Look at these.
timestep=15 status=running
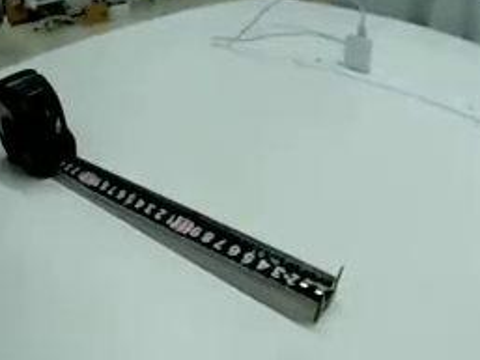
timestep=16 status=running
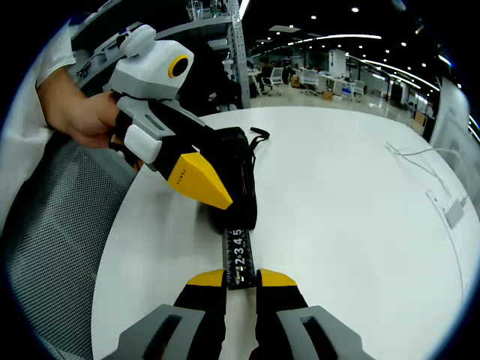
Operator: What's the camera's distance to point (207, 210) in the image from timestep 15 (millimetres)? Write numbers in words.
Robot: Two hundred sixty-eight millimetres.
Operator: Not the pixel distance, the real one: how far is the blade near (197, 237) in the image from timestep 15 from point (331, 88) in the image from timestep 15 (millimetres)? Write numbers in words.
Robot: Two hundred ninety-eight millimetres.
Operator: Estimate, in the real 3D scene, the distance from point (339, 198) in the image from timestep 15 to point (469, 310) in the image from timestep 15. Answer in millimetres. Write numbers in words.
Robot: One hundred twenty-four millimetres.
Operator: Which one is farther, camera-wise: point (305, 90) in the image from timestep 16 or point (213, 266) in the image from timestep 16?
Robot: Point (305, 90) in the image from timestep 16.
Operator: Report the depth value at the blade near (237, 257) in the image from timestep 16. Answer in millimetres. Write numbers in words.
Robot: One hundred thirty millimetres.
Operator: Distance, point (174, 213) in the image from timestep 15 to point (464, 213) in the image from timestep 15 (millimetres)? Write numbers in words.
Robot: Two hundred twenty-two millimetres.
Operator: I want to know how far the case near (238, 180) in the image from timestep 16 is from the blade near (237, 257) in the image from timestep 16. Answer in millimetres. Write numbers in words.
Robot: Sixty-seven millimetres.
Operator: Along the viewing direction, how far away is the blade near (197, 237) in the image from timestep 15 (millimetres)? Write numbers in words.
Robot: Two hundred thirty-six millimetres.
